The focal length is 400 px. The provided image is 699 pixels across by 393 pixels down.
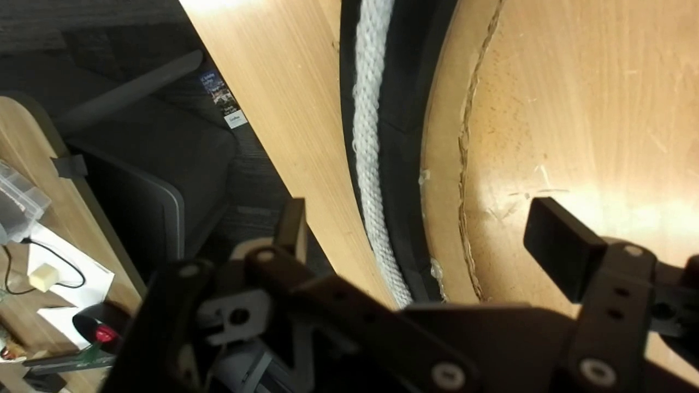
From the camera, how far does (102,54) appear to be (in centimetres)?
140.5

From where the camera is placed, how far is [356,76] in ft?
0.904

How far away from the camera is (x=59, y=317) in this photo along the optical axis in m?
1.161

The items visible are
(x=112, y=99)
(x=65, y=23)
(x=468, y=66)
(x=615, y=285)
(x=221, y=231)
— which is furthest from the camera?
(x=221, y=231)

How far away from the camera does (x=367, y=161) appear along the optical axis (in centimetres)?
30.3

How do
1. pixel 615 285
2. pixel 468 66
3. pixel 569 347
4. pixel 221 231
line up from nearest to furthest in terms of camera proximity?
pixel 569 347 → pixel 615 285 → pixel 468 66 → pixel 221 231

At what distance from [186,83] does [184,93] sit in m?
0.043

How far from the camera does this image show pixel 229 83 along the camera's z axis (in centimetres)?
39.6

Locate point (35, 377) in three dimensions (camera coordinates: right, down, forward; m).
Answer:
(-1.115, 0.633, 1.420)

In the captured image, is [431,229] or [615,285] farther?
[431,229]

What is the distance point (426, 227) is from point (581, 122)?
149 millimetres

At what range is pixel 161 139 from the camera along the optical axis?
126.5 cm

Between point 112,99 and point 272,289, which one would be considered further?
point 112,99

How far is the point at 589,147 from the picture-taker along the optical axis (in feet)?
1.080

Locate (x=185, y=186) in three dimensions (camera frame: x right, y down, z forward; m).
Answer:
(-0.475, -0.034, 1.155)

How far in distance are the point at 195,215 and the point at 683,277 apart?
1345mm

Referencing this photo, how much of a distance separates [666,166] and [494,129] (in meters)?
0.135

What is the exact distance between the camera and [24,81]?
1.328m

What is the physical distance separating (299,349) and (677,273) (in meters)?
0.107

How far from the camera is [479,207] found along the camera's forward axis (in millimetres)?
392

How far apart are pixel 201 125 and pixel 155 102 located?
178mm

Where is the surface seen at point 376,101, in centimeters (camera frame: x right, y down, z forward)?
(1.8, -6.8, 27.7)

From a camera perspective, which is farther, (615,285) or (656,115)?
(656,115)
